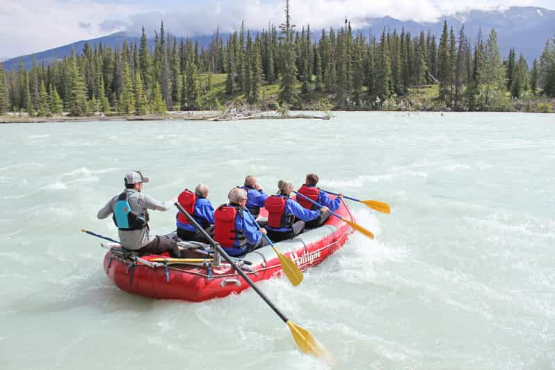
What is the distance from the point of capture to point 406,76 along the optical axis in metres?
70.9

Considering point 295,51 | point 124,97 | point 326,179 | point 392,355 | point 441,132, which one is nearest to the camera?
point 392,355

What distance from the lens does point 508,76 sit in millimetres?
69500

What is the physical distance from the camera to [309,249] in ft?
24.7

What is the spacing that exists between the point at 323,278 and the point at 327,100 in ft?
204

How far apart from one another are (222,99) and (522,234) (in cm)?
7056

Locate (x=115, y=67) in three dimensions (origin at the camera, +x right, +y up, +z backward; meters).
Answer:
(-26.97, 19.40, -79.06)

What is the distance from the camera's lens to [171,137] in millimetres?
29359

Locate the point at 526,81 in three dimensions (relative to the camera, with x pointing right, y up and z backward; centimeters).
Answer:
(3561, 1470, -6800)

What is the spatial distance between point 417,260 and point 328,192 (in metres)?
2.13

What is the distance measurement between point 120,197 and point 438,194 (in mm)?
9756

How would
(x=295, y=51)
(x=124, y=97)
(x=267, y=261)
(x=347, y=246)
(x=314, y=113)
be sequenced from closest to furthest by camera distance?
1. (x=267, y=261)
2. (x=347, y=246)
3. (x=314, y=113)
4. (x=124, y=97)
5. (x=295, y=51)

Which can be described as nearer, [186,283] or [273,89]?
[186,283]

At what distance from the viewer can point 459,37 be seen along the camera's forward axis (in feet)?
230

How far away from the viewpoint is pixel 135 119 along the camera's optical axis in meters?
51.4

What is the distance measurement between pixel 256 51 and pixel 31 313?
230ft

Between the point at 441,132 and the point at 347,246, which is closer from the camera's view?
the point at 347,246

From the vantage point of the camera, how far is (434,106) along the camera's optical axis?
5766cm

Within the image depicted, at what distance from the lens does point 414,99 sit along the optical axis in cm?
6284

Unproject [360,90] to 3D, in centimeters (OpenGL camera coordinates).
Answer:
(1176, 1329, -6738)

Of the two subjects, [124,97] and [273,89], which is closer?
[124,97]

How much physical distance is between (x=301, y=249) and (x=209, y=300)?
1.70 meters

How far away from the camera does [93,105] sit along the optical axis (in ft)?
214
